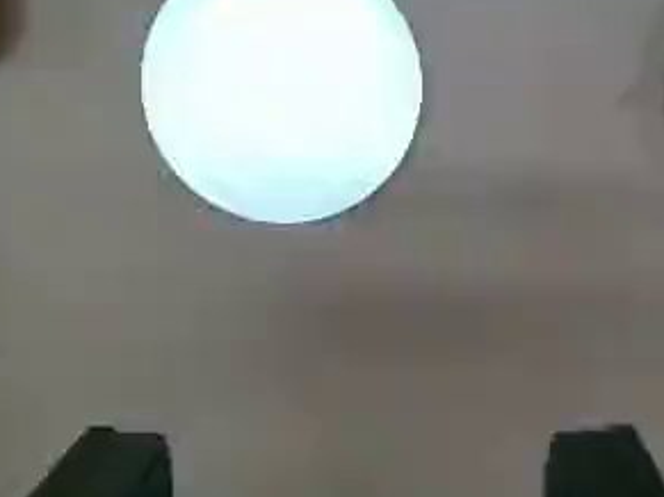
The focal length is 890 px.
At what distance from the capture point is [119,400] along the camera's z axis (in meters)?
0.676

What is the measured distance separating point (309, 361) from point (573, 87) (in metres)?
0.271

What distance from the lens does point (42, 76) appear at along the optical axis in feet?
2.022

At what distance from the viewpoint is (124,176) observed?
630 mm

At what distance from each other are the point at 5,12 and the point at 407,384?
1.246 feet

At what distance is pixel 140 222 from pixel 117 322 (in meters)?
0.077

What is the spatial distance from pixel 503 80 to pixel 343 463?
0.305 meters

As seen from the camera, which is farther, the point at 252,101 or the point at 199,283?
the point at 199,283

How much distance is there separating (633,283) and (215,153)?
0.305 m

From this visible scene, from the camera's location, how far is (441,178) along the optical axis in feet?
1.991

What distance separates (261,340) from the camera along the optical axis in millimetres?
652

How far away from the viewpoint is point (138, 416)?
0.676 metres

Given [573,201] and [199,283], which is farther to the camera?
[199,283]

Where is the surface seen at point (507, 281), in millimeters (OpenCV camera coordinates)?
(125, 23, 622)

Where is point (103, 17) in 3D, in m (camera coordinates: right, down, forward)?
(-0.153, -0.157, 0.601)

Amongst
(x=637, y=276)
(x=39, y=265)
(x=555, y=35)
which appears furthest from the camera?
(x=39, y=265)

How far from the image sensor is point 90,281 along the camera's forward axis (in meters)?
0.653

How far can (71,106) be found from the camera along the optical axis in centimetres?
62.0

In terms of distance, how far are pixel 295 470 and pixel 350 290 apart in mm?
146

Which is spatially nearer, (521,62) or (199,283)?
(521,62)

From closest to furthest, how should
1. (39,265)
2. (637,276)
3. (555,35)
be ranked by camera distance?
1. (555,35)
2. (637,276)
3. (39,265)

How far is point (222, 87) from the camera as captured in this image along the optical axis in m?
0.600

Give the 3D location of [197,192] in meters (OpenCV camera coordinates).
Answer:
(-0.089, -0.039, 0.602)
